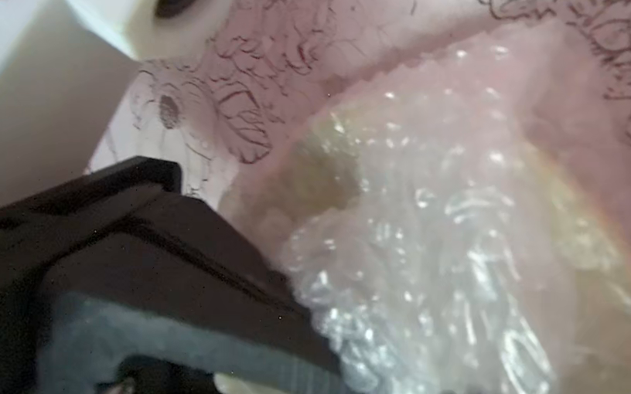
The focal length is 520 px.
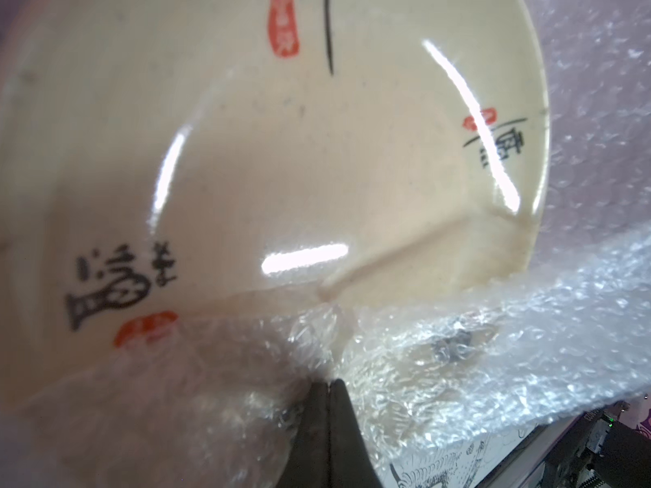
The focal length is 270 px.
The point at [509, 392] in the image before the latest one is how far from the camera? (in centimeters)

About 8.3 cm from the camera.

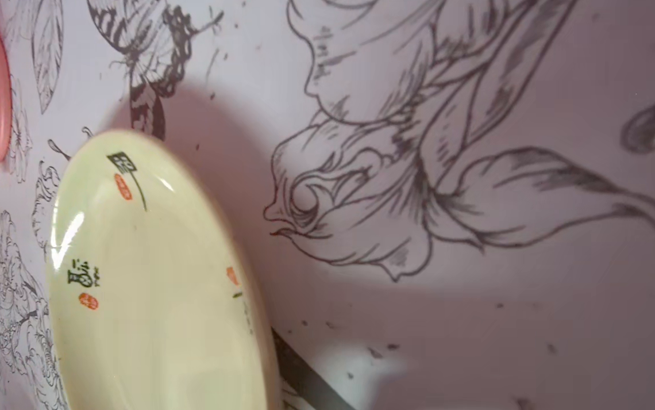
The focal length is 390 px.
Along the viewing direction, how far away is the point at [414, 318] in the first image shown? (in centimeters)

That's 10.1 cm.

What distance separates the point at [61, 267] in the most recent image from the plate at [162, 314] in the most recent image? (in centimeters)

They're about 6.4 cm apart.

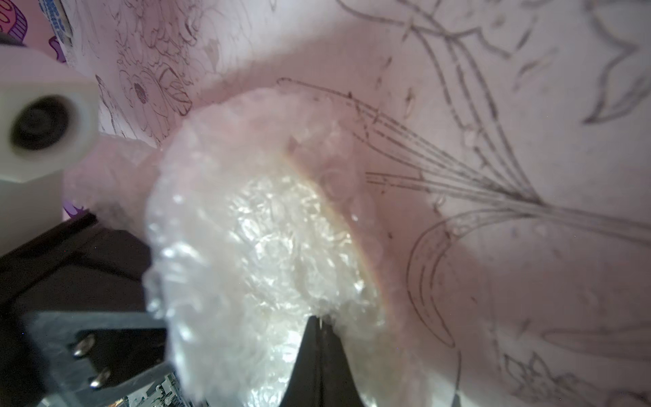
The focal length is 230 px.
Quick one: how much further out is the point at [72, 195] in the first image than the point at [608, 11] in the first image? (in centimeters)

Depth difference is 5.7 cm.

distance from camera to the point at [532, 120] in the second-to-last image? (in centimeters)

Looks like 7.9 cm.

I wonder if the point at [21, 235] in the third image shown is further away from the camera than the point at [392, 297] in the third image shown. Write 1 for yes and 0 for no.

1

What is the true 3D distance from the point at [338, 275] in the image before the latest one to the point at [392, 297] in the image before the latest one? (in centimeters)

About 1.5 cm.

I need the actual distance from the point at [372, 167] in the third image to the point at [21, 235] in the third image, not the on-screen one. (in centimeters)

Around 27.3 cm, point to point.

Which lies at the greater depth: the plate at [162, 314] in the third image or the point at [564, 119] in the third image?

The plate at [162, 314] in the third image is further.

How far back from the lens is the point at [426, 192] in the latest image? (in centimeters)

I'd say 6.3 cm.

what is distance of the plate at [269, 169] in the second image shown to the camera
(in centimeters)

The plate at [269, 169] in the second image shown sits about 7.7 cm away.

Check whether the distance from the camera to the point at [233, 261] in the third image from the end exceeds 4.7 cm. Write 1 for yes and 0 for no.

1

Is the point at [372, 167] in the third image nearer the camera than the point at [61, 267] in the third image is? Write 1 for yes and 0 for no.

1

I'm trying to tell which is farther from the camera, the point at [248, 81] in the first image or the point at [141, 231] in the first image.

It would be the point at [248, 81] in the first image.

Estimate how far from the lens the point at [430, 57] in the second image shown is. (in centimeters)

About 8.6 cm from the camera.

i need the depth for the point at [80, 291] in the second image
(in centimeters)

Its depth is about 6.3 cm.

